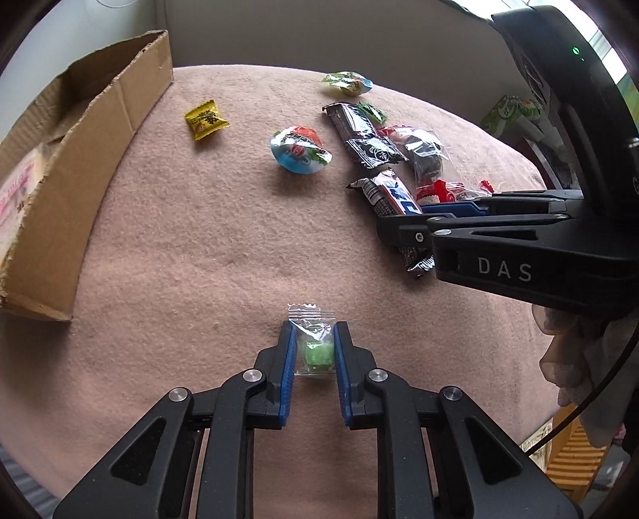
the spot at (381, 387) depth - 2.8 inches
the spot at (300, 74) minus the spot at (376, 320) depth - 2.7 inches
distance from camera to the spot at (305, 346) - 4.5 inches
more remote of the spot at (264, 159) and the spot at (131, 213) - the spot at (264, 159)
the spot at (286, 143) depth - 5.6 inches
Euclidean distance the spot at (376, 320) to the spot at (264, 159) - 5.1 inches
